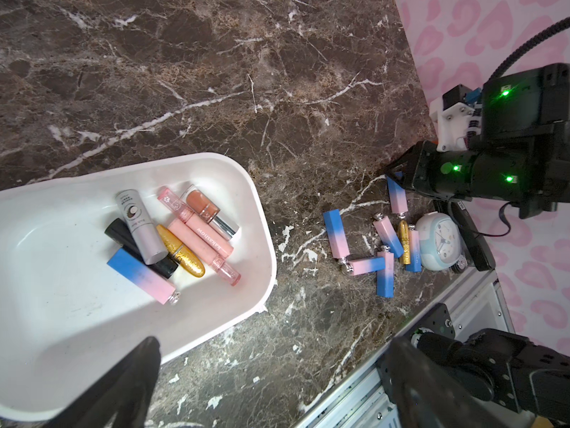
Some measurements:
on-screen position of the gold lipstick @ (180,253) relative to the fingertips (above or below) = Above
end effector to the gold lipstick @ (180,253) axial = 16.0 cm
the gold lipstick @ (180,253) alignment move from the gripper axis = Left by 10.4 cm, down by 7.2 cm
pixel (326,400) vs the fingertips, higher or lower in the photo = Lower
